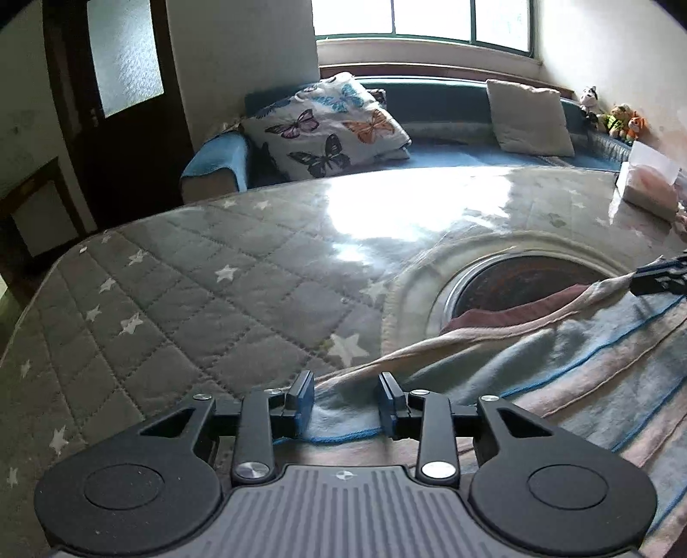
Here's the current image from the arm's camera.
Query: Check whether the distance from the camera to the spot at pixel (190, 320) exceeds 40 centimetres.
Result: No.
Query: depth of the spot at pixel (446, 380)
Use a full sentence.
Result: Seen from the camera, the spot at pixel (446, 380) lies at a depth of 17.5 centimetres.
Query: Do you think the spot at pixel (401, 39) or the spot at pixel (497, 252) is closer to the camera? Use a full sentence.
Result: Measured from the camera, the closer of the spot at pixel (401, 39) and the spot at pixel (497, 252) is the spot at pixel (497, 252).
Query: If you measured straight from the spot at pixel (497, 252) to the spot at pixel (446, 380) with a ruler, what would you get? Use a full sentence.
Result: The distance from the spot at pixel (497, 252) to the spot at pixel (446, 380) is 16.5 centimetres.
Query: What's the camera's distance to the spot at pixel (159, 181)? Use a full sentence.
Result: The camera sees the spot at pixel (159, 181) at a depth of 168.8 centimetres.
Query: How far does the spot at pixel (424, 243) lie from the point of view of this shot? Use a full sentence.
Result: The photo places the spot at pixel (424, 243) at a depth of 29.2 centimetres.
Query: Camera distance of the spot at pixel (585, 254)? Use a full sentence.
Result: The spot at pixel (585, 254) sits 27.3 centimetres from the camera.
